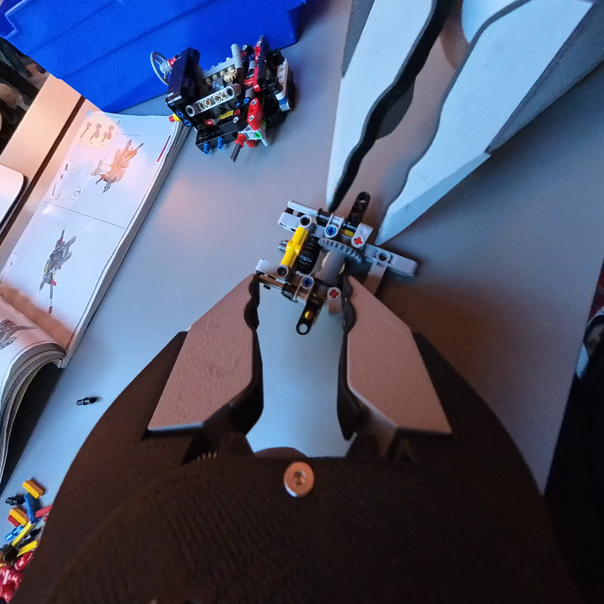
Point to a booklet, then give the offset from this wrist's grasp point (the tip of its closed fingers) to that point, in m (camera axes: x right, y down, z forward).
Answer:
(81,212), offset (-0.244, -0.084, 0.129)

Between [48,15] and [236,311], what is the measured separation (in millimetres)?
349

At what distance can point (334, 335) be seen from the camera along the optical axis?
0.512ft

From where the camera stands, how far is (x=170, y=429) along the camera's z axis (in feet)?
0.20

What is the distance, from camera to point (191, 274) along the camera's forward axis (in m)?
0.21

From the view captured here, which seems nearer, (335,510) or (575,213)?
(335,510)

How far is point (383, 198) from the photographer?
0.17 meters

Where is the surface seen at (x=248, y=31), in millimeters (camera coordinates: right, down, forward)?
(-48, -245, 230)

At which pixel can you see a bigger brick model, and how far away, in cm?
(228, 98), 20.3 cm

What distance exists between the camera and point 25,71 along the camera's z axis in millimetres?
1618

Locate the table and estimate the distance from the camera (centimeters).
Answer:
[196,212], 22.7 centimeters

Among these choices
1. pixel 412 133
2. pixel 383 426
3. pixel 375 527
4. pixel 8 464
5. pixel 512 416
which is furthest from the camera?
pixel 8 464

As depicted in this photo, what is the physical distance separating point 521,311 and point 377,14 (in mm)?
147

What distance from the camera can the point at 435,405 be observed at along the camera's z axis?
68mm

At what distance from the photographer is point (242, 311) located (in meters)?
0.10

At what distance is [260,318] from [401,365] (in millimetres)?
115

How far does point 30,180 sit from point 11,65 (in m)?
2.24

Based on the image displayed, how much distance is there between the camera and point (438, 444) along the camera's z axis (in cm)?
5.9

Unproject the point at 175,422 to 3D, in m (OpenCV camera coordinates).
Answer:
(-0.032, 0.030, 0.064)

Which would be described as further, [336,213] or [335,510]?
[336,213]
